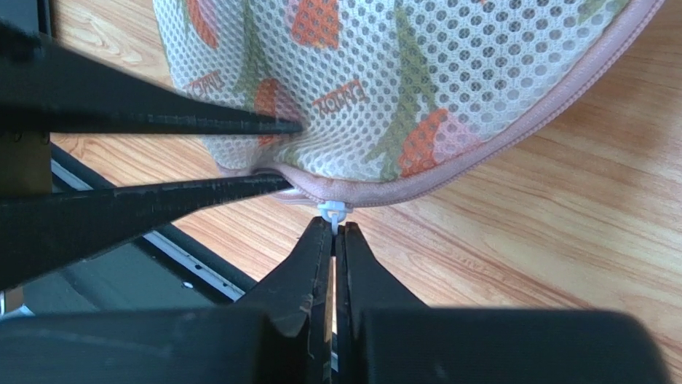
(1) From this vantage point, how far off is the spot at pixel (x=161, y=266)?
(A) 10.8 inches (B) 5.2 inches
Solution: A
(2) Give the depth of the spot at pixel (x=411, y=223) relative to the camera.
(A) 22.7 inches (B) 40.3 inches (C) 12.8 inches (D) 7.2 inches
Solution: D
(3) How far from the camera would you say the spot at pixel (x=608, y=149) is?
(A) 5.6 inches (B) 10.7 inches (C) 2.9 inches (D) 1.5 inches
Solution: A
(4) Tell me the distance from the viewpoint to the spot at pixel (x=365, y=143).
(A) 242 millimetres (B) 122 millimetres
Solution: B
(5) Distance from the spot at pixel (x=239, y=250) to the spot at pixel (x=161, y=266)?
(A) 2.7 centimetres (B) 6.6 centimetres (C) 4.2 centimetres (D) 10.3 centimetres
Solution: B
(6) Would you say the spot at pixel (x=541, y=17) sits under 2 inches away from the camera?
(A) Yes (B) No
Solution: B
